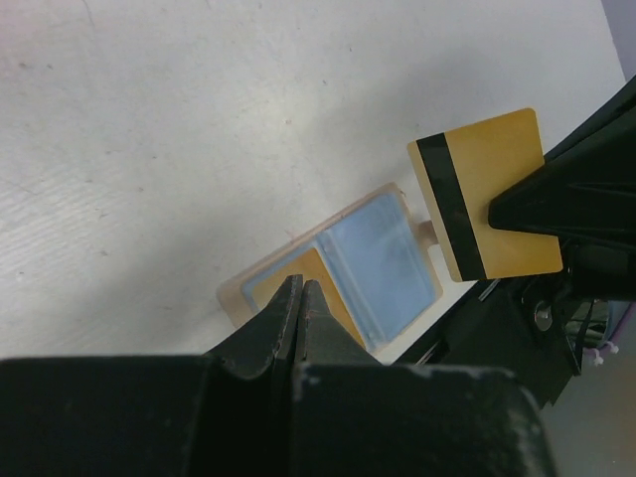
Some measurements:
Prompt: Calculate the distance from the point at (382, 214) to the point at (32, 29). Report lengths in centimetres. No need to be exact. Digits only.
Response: 23

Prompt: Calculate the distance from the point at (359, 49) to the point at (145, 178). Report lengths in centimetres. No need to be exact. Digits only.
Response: 19

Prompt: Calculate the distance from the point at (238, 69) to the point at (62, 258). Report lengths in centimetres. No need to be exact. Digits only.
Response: 15

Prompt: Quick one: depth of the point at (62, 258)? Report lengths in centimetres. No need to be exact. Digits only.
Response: 20

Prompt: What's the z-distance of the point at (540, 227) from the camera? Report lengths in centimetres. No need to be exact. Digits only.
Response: 17

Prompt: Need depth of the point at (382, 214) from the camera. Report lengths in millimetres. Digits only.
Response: 297

